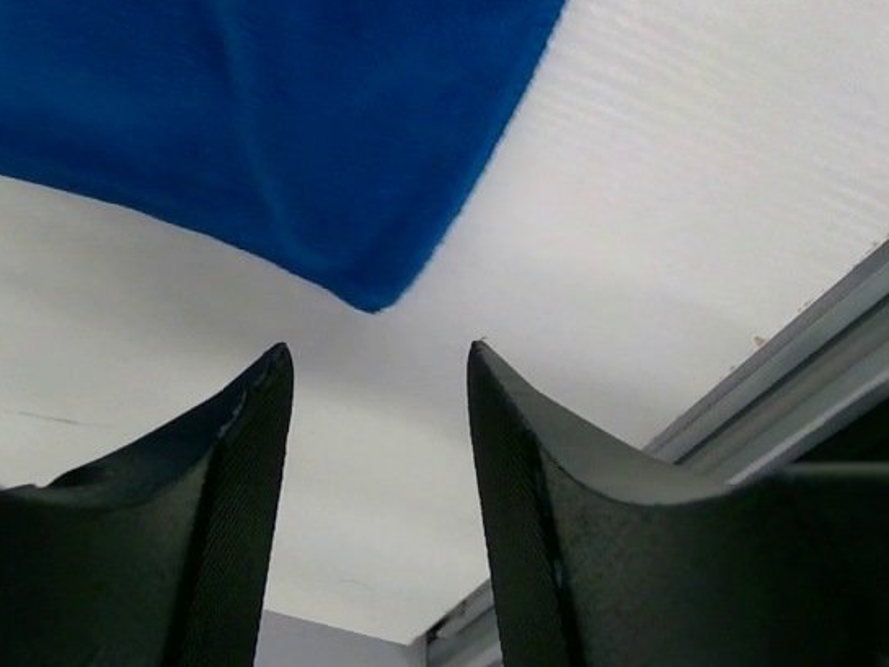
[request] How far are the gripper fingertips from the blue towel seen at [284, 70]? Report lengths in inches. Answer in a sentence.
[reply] The gap from the gripper tips to the blue towel seen at [284, 70] is around 3 inches.
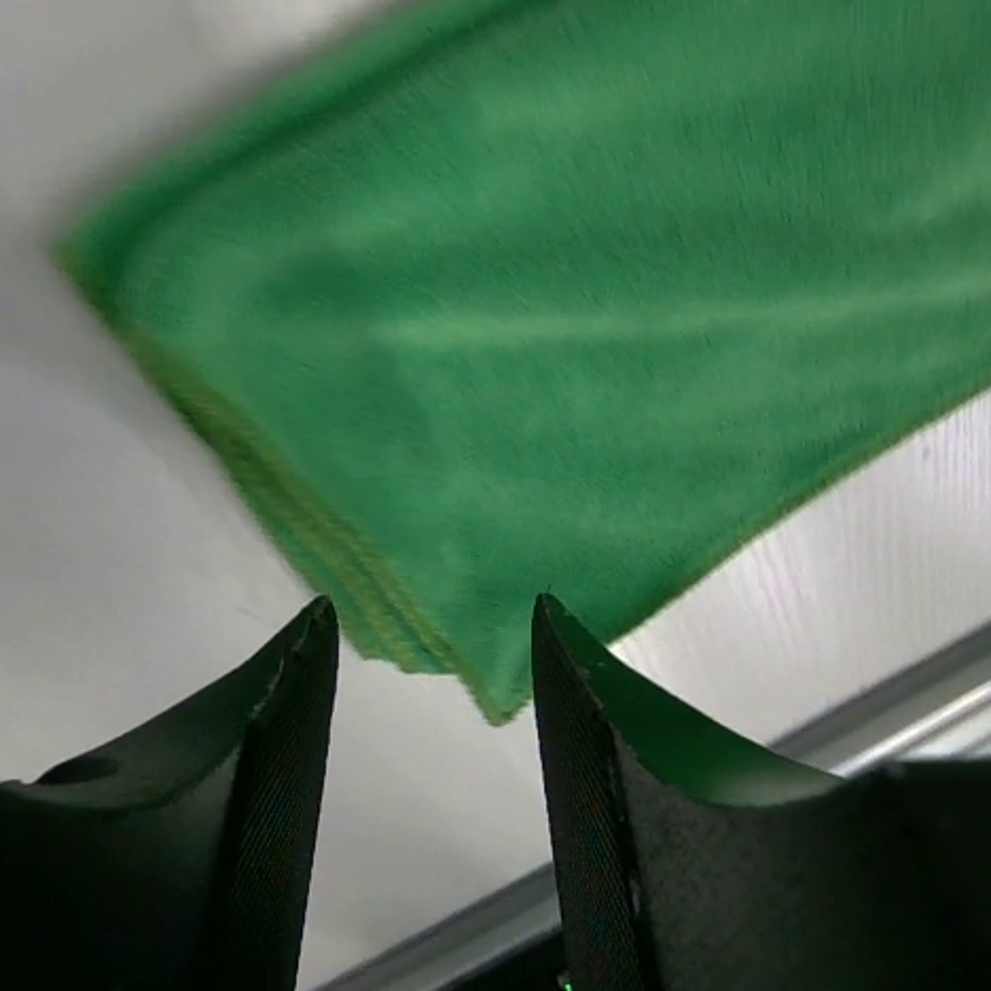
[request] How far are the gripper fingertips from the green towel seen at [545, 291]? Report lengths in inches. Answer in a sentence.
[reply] The gap from the gripper tips to the green towel seen at [545, 291] is around 3 inches.
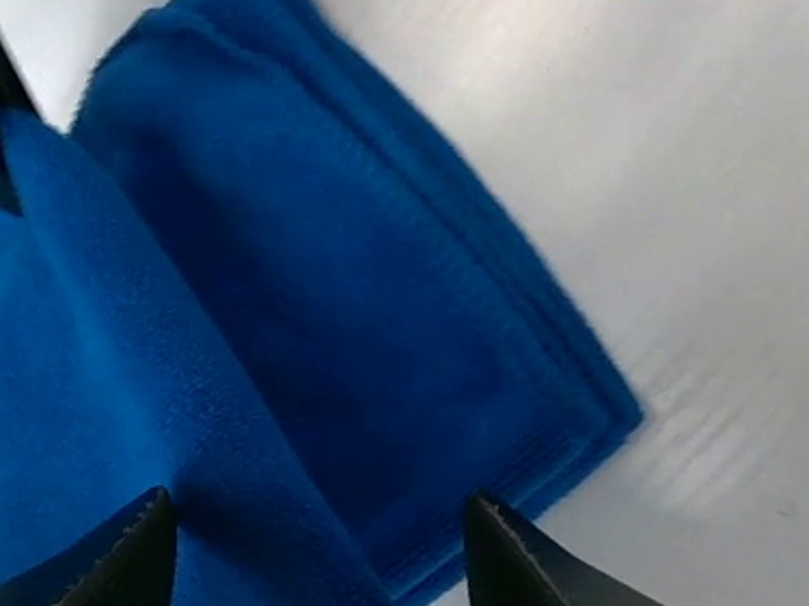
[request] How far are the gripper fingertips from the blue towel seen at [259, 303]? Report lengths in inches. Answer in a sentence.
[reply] The gap from the gripper tips to the blue towel seen at [259, 303] is around 2 inches.
